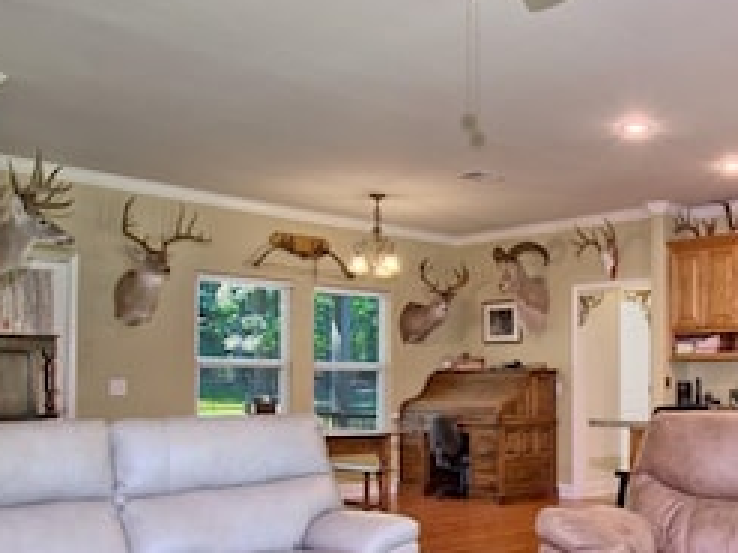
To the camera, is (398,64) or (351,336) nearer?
(398,64)

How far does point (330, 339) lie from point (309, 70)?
13.9 feet

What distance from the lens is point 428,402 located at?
8.62 meters

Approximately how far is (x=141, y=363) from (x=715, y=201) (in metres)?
4.94

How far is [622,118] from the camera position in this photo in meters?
4.98

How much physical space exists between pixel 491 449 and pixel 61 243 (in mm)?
3804

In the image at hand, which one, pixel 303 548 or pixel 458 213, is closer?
pixel 303 548

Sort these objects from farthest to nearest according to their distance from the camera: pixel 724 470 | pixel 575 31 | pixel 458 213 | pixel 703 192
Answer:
pixel 458 213 > pixel 703 192 > pixel 575 31 > pixel 724 470

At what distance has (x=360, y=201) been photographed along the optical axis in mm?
7813

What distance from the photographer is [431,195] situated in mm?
7411

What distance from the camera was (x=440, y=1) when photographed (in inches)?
146

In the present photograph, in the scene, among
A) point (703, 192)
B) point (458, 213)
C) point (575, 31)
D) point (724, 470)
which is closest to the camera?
point (724, 470)

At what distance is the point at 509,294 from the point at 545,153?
3057mm

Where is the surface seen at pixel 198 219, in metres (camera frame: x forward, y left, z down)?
(7.79, 1.31, -0.43)

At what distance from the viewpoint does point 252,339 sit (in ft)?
26.6

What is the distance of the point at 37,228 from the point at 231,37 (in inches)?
102

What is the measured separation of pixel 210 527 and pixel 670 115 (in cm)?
340

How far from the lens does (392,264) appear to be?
23.4 ft

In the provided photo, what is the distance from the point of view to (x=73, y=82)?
520cm

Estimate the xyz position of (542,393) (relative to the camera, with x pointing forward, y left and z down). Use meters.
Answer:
(8.14, -1.70, 1.14)

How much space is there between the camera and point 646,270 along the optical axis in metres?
7.44

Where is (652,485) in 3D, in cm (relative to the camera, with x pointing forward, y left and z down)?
(307, -109, 81)

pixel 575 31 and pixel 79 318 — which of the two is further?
pixel 79 318
